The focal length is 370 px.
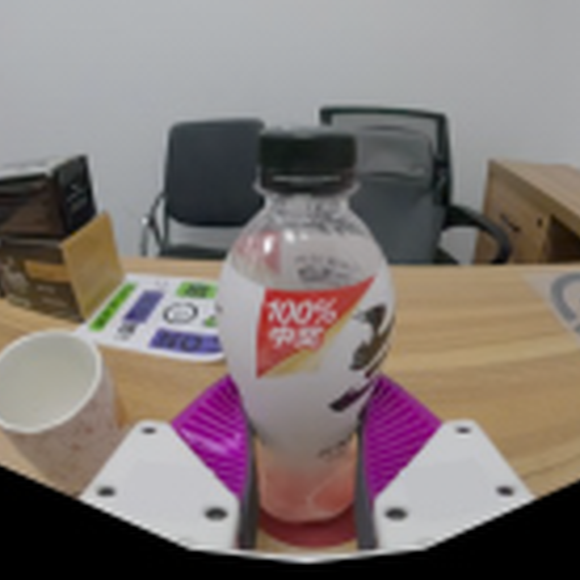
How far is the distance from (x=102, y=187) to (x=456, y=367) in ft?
5.674

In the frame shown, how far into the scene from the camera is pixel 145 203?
1595 millimetres

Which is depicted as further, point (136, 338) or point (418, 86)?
point (418, 86)

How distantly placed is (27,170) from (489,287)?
537 mm

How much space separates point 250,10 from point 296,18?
0.193m

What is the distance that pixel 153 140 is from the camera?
1440mm

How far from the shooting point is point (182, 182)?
1.251 meters

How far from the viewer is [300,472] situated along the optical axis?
0.140 meters

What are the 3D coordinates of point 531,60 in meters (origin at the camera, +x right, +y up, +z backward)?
(1.072, 0.961, -1.113)

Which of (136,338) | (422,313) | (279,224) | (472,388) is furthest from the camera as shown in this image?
(422,313)

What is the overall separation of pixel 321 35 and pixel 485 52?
709 millimetres

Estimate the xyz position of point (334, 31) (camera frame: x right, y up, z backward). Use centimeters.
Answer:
(16.5, 99.5, -116.7)

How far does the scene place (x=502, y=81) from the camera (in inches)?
46.90

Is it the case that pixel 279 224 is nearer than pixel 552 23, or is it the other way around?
pixel 279 224

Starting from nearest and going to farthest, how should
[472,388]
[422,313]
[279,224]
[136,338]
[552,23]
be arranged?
[279,224]
[472,388]
[136,338]
[422,313]
[552,23]

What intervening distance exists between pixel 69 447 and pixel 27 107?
198.8cm

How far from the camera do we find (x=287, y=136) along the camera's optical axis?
8.6 centimetres

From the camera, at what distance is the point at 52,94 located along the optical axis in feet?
4.330

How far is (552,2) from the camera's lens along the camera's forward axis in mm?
869

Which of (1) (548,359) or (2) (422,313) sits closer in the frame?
(1) (548,359)

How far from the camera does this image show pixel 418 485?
7.7 centimetres

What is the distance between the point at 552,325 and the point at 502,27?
148.0cm

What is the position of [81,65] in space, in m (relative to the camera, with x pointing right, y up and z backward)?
(-0.989, 0.978, -1.250)
